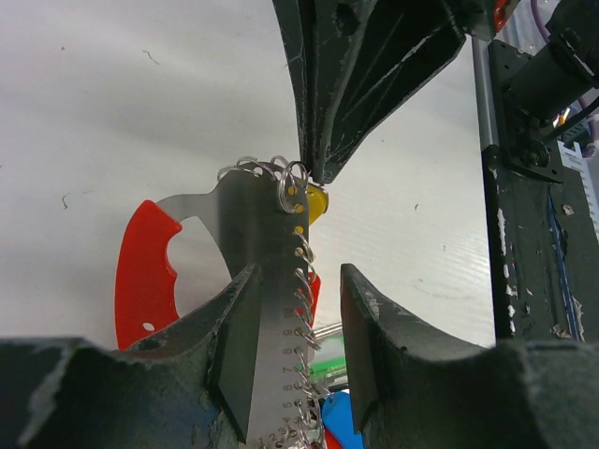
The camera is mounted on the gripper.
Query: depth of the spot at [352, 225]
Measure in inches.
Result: 10.7 in.
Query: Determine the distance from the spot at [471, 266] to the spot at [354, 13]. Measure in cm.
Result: 24.6 cm.
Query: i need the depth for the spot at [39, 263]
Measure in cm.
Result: 19.7 cm.
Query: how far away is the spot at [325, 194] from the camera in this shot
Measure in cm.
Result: 17.5 cm.
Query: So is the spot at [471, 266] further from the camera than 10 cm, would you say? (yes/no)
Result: Yes.
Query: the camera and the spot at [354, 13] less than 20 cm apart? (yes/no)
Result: Yes.
